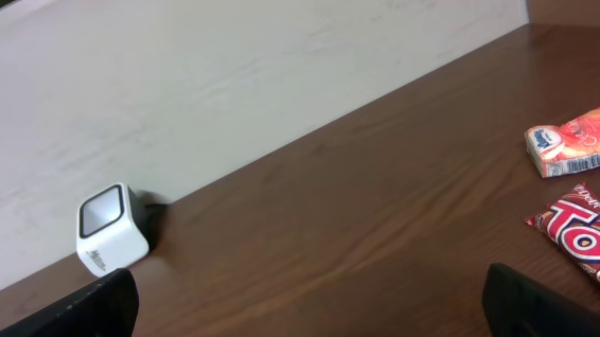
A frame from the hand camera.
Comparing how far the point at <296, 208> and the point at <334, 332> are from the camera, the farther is the point at <296, 208>.
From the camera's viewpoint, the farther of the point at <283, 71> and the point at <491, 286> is the point at <283, 71>.
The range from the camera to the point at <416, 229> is 0.333 meters.
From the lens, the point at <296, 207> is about 0.451 meters away.
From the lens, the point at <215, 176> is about 0.620 meters away.
